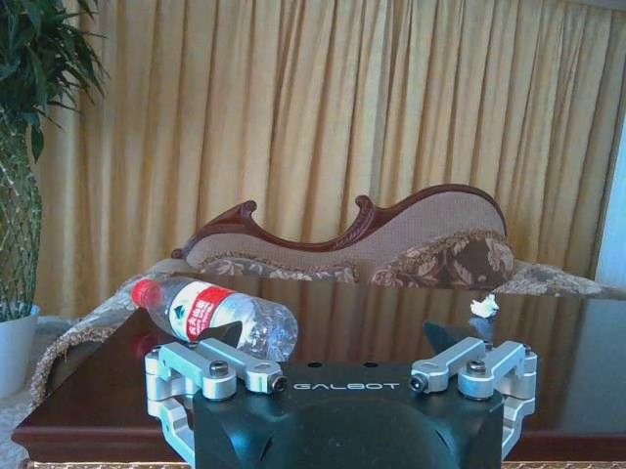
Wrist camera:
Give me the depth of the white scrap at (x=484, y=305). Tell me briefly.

Its depth is about 0.60 metres.

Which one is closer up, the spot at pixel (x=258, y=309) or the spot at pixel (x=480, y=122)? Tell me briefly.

I'd say the spot at pixel (x=258, y=309).

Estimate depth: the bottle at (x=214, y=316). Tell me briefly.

It's 0.36 metres away.

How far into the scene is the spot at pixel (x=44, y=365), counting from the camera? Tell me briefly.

It's 0.88 metres away.

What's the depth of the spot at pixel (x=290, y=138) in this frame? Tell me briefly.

It's about 2.38 metres away.

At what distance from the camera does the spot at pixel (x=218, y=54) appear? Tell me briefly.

Maybe 2.24 metres.

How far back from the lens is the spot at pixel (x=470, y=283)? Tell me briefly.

Approximately 1.72 metres.

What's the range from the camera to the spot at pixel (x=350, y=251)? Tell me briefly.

The depth is 1.92 metres.

